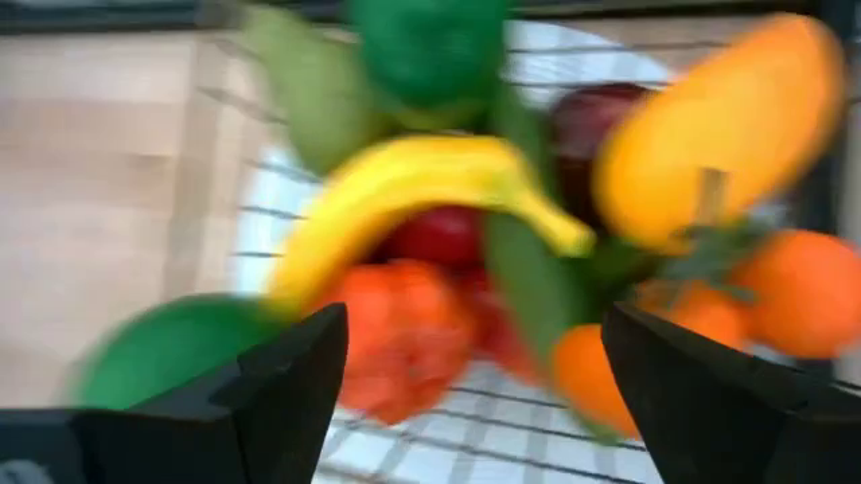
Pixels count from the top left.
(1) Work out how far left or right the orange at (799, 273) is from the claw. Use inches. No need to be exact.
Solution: 4 inches to the right
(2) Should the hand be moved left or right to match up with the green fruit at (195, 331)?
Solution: Left
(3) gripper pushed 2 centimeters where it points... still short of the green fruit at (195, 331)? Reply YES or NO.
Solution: YES
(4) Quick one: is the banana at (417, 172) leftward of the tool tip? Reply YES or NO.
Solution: YES
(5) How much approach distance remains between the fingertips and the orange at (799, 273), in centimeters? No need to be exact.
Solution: Roughly 3 centimeters
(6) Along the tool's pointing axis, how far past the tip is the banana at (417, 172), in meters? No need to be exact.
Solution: Roughly 0.08 meters
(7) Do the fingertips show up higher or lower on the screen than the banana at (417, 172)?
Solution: Lower
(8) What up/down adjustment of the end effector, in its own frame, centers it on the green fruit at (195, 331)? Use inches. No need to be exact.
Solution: 1 inch down
